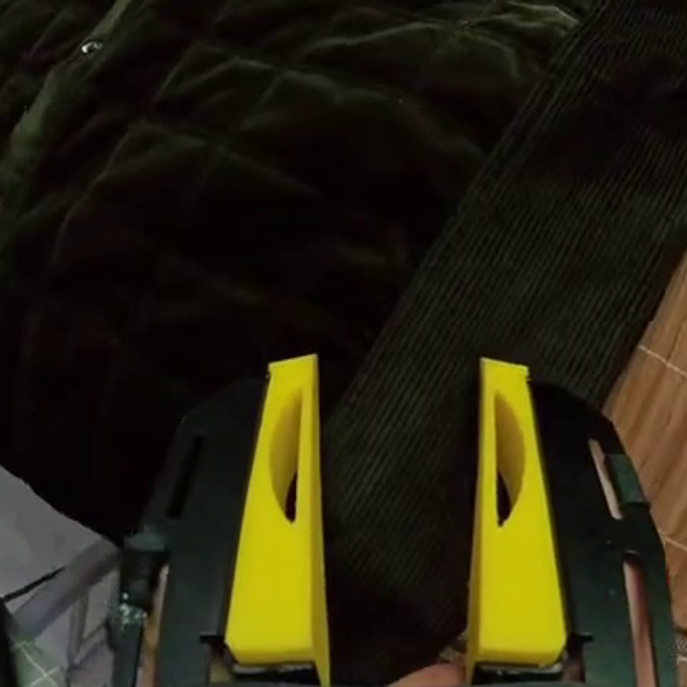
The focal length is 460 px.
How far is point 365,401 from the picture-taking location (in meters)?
0.160

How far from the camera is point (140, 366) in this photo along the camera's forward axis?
0.586ft

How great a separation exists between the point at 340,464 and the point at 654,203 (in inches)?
6.15

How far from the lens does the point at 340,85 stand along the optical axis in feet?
0.588

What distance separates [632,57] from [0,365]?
1.024 feet

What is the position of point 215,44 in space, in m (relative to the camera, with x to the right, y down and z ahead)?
(-0.062, -0.137, 0.187)

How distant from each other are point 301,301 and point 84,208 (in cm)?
10.8

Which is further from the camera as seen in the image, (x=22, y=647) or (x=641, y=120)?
(x=22, y=647)

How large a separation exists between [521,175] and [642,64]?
3.47 inches

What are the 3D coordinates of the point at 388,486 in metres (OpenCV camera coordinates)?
(0.015, 0.050, 0.156)

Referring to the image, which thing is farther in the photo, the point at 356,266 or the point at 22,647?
the point at 22,647

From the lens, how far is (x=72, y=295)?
18.0 centimetres

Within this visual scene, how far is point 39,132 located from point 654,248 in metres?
0.278

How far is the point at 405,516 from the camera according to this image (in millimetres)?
155

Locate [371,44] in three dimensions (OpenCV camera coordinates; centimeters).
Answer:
(0.9, -13.0, 17.8)

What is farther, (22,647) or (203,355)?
(22,647)

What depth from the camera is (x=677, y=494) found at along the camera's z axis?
0.513ft

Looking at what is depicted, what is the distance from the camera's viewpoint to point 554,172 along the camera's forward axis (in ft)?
0.516

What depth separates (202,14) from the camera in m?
0.189

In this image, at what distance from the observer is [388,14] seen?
0.586ft
